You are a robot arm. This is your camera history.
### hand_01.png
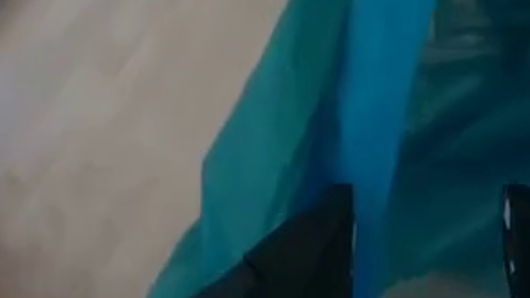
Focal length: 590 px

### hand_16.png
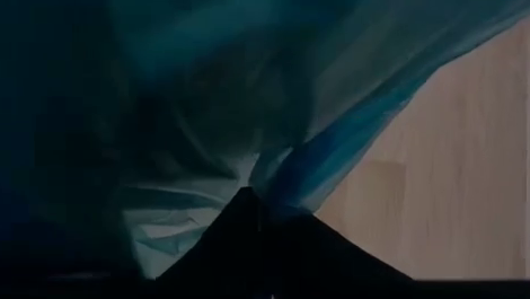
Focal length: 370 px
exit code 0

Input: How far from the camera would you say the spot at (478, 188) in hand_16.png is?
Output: The distance from the camera to the spot at (478, 188) in hand_16.png comes out to 29.7 cm.
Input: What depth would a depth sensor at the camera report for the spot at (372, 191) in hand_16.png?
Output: The scene depth at the spot at (372, 191) in hand_16.png is 30.4 cm.
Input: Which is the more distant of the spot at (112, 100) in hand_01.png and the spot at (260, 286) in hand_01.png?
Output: Of the spot at (112, 100) in hand_01.png and the spot at (260, 286) in hand_01.png, the more remote from the camera is the spot at (112, 100) in hand_01.png.
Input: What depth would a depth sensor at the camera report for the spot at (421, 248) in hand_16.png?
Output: The photo places the spot at (421, 248) in hand_16.png at a depth of 29.4 cm.
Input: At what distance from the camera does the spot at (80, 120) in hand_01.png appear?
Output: The estimated depth of the spot at (80, 120) in hand_01.png from the camera is 36.8 cm.
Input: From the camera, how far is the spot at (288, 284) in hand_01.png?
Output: The estimated depth of the spot at (288, 284) in hand_01.png from the camera is 6.9 cm.
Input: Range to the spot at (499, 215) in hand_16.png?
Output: The camera is separated from the spot at (499, 215) in hand_16.png by 29.2 cm.
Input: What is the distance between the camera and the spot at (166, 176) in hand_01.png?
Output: Measured from the camera, the spot at (166, 176) in hand_01.png is 30.1 cm away.
